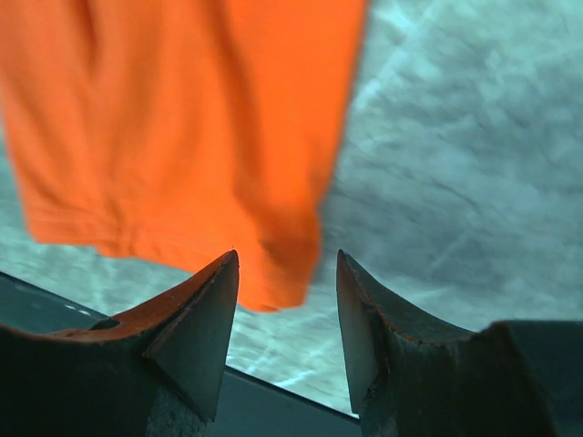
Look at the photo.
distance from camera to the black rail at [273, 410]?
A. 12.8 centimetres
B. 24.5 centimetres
B
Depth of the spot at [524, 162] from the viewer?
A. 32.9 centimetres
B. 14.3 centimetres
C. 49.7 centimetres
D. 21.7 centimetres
B
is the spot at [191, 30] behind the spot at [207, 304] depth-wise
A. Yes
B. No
A
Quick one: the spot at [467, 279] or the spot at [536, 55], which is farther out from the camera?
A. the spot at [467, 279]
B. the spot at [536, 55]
A
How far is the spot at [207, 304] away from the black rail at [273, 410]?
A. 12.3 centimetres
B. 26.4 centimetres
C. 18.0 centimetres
C
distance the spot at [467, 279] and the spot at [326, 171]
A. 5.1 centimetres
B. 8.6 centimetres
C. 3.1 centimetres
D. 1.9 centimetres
B
